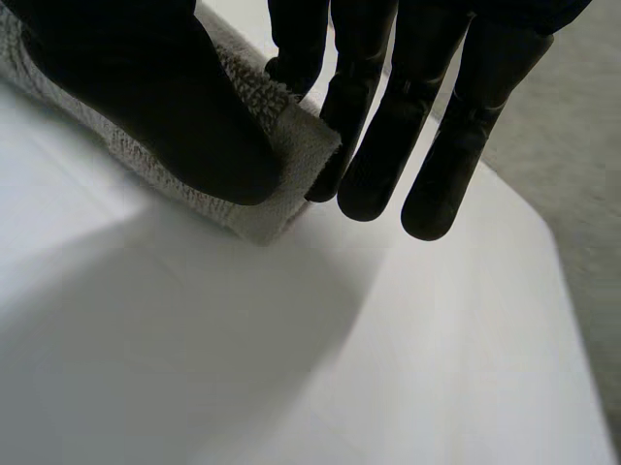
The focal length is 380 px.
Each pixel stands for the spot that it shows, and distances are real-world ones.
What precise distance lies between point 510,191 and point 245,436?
550mm

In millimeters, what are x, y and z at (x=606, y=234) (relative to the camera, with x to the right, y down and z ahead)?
(439, 8, 554)

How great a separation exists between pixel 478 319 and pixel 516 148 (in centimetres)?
36.9

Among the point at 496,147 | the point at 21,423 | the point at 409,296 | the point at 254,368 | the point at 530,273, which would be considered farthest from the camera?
the point at 496,147

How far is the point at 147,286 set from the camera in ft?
0.499

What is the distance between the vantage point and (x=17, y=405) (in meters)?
0.113

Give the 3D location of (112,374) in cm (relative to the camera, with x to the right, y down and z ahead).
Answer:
(-6.7, 5.0, 13.1)

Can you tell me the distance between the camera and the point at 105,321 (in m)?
0.137

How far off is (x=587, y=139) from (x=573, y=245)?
162 mm

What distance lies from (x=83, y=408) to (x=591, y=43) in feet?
2.060

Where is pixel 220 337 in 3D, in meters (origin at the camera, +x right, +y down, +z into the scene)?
(-0.036, 0.046, 0.160)

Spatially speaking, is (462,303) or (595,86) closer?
(462,303)

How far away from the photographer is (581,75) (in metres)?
0.491

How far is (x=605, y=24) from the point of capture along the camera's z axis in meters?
0.463

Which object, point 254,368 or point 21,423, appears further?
point 254,368

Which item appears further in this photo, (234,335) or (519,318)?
(519,318)

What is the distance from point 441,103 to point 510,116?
0.099 meters

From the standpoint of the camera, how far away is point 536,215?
565 millimetres

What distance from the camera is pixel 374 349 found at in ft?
0.698

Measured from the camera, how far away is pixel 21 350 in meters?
0.120

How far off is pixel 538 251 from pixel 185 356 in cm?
46.4

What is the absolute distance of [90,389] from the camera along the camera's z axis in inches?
4.93

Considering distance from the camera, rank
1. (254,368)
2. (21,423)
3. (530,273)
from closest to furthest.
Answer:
1. (21,423)
2. (254,368)
3. (530,273)
